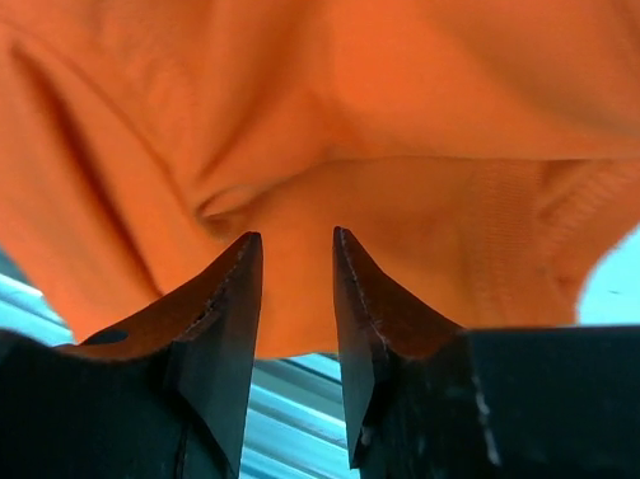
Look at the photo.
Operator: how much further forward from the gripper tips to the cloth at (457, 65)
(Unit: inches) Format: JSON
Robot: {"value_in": 1.6}
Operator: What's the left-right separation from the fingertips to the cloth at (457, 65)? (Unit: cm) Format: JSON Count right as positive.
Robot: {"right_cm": 4.9}
